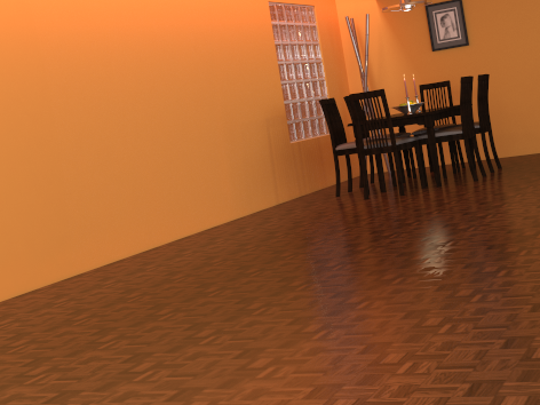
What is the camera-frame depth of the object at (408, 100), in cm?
805.7
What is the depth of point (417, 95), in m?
8.557
